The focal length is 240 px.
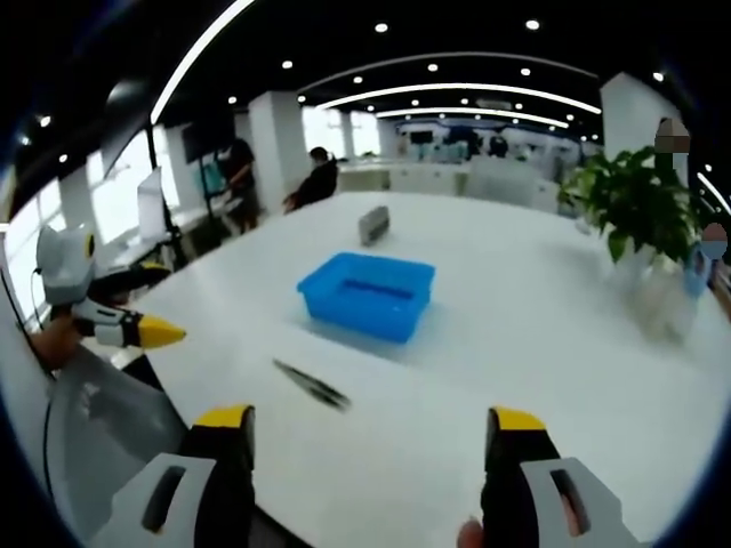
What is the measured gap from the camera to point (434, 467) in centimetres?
16.1

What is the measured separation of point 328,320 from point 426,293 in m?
0.140

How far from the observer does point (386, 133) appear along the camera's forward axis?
5.033 meters

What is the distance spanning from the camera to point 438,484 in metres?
0.146

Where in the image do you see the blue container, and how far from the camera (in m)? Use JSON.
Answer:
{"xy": [368, 295], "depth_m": 0.387}

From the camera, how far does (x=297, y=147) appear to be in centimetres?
349.4

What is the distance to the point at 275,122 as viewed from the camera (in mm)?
2907

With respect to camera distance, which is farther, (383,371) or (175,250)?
(175,250)

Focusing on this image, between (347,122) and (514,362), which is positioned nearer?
(514,362)

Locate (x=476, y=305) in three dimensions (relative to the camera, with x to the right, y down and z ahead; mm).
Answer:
(165, 22, 342)

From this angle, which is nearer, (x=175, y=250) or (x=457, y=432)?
(x=457, y=432)

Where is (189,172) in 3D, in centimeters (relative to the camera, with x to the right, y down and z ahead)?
(-301.3, -198.7, 286.5)

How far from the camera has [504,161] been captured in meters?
1.234

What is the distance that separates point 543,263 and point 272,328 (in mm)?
552

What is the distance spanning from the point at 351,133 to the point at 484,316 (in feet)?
20.351

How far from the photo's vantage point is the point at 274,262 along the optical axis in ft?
1.775

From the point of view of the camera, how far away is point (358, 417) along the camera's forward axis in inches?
8.40

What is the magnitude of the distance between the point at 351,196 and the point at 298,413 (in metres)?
1.059

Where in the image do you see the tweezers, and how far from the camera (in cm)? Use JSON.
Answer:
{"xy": [311, 385], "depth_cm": 25.0}
